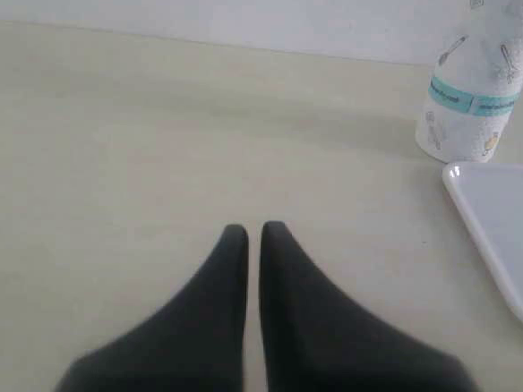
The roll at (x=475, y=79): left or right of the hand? Right.
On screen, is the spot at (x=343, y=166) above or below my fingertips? Above.
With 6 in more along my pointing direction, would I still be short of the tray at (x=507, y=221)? Yes.
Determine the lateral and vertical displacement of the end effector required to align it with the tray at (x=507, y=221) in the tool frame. 21 cm to the right, 11 cm down.
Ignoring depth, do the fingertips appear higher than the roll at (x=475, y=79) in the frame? No.
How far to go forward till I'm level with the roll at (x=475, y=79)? 30 cm.
